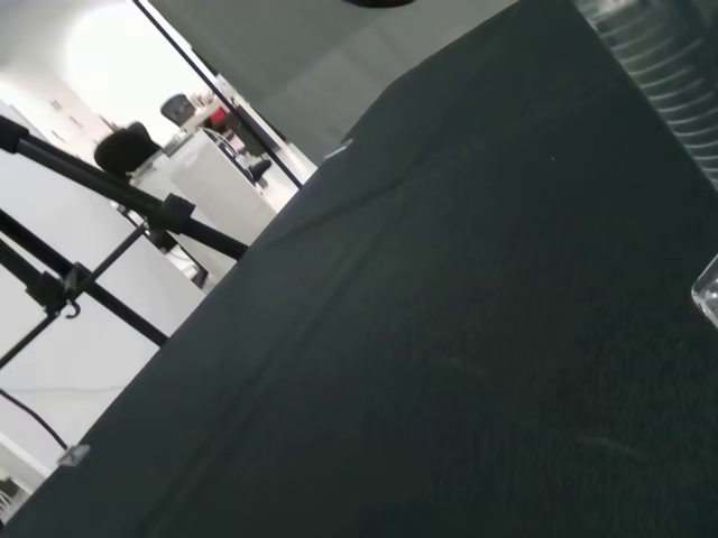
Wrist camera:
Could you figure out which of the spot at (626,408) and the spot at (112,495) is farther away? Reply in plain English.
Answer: Looks like the spot at (112,495).
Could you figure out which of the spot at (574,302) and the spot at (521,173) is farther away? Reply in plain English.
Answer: Looks like the spot at (521,173).
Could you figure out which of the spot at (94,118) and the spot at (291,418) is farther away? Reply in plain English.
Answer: Looks like the spot at (94,118).
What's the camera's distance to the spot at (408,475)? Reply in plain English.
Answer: Around 248 mm.
